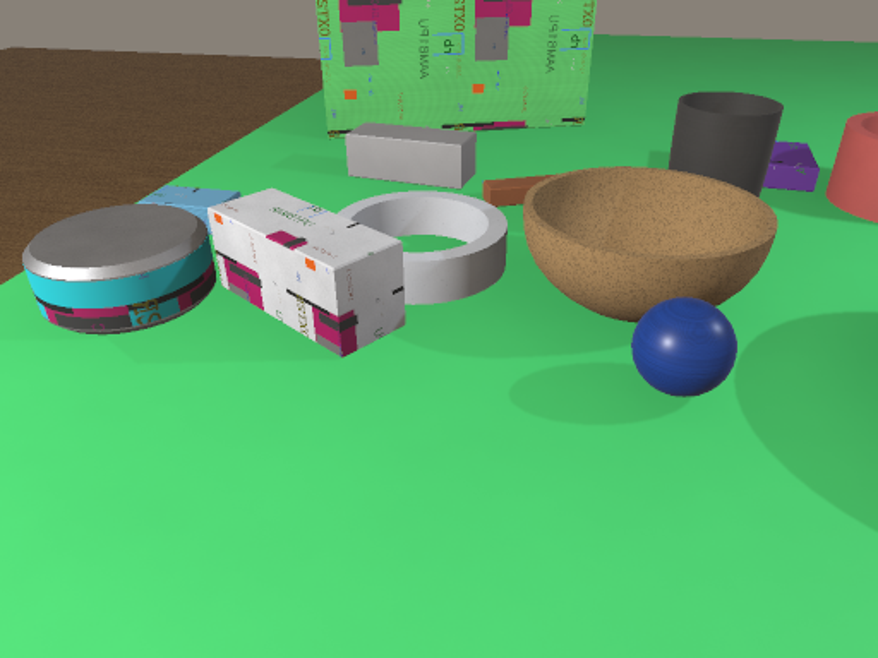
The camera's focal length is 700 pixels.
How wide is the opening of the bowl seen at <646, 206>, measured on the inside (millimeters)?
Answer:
109
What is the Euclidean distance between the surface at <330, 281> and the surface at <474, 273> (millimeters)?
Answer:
88
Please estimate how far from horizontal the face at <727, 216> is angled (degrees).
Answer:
78
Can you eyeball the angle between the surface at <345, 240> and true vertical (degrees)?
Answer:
90
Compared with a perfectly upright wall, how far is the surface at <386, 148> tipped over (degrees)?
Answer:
2
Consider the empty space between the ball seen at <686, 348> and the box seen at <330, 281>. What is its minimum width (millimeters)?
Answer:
104
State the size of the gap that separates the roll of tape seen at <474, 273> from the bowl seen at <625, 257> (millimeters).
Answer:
13
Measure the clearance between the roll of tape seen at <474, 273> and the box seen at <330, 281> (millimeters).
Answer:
5
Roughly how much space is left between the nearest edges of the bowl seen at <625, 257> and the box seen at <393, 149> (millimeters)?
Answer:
114
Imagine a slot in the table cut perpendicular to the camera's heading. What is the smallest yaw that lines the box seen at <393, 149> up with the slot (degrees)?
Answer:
20
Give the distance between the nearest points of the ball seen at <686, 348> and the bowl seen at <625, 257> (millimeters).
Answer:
9
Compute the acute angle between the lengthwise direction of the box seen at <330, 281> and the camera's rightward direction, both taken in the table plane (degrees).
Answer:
44
